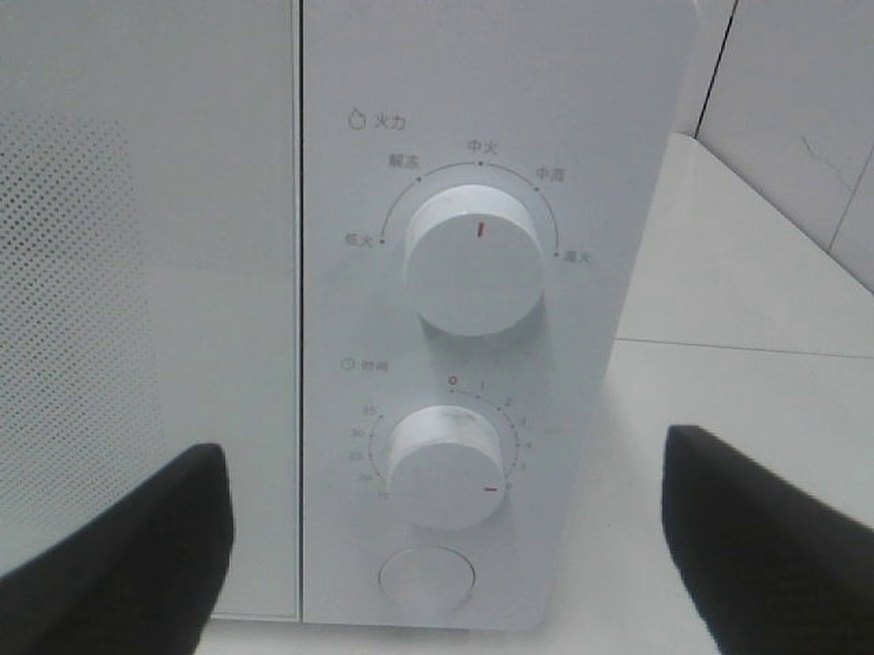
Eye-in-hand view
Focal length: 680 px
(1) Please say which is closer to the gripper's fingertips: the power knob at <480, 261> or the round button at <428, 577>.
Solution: The power knob.
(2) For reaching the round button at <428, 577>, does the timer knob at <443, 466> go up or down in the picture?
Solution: Down.
